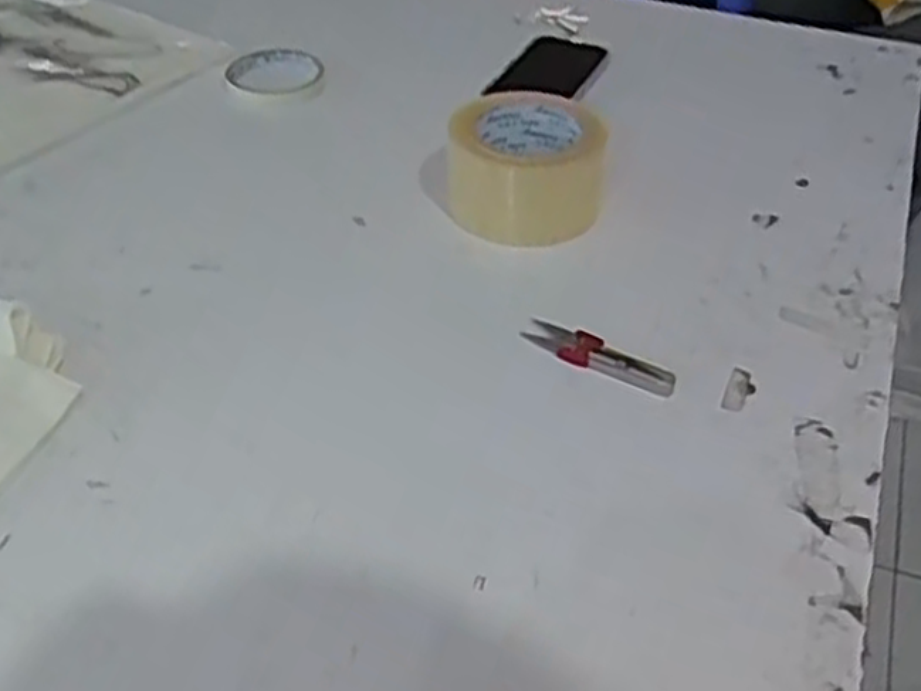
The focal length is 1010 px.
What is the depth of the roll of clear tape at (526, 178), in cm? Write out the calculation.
Opposite edges: (447, 168), (604, 168)
Actual span ≈ 11.5 cm
Span in pixels = 604 − 447 = 157 px
Depth = focal length × actual span / span in pixels = 1010 × 11.5 / 157 = 74.0 cm
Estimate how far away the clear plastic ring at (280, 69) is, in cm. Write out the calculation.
Opposite edges: (224, 75), (324, 71)
Actual span ≈ 8.6 cm
Span in pixels = √((324 − 224)² + (75 − 71)²) = 100 px
Depth = focal length × actual span / span in pixels = 1010 × 8.6 / 100 = 86.9 cm
